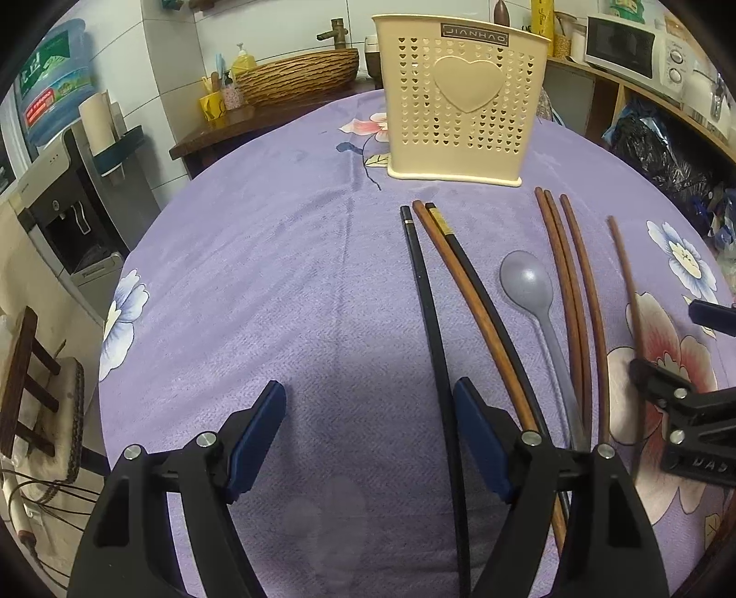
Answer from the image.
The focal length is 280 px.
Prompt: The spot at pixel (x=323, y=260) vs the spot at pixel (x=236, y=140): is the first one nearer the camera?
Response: yes

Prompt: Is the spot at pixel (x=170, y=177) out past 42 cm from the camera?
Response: yes

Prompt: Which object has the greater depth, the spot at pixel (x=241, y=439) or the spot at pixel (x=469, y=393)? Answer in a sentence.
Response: Between the spot at pixel (x=241, y=439) and the spot at pixel (x=469, y=393), the one lying at greater depth is the spot at pixel (x=469, y=393).

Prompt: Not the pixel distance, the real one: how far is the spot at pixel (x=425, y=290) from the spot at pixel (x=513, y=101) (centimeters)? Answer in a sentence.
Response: Between the spot at pixel (x=425, y=290) and the spot at pixel (x=513, y=101), the distance is 18.0 cm.

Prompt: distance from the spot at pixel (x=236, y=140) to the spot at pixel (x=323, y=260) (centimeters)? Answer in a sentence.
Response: The distance separating the spot at pixel (x=236, y=140) and the spot at pixel (x=323, y=260) is roughly 74.2 cm.

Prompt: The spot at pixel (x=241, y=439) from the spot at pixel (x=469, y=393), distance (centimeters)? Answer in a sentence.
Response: Going straight from the spot at pixel (x=241, y=439) to the spot at pixel (x=469, y=393) covers 8.3 cm.

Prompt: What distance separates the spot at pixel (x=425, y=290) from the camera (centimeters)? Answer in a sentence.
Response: Measured from the camera, the spot at pixel (x=425, y=290) is 15.5 cm away.

